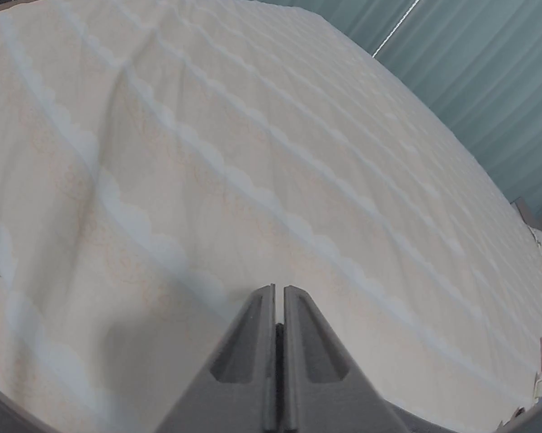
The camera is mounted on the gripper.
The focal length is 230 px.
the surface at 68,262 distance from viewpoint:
4 in
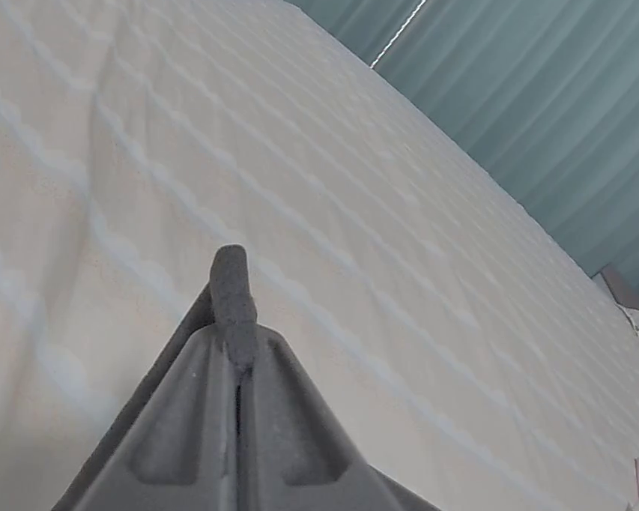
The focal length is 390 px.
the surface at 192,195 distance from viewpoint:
11 in
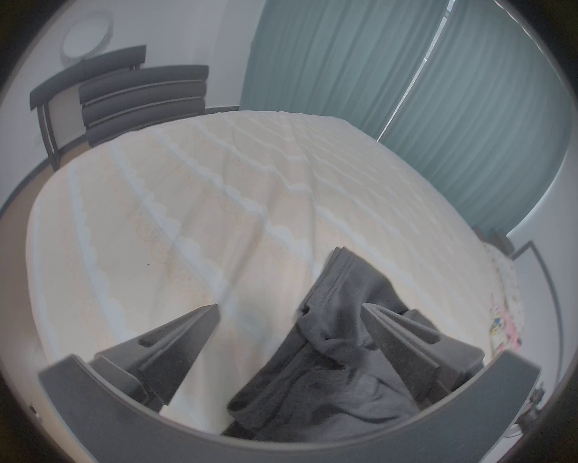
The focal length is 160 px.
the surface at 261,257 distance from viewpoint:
5 in
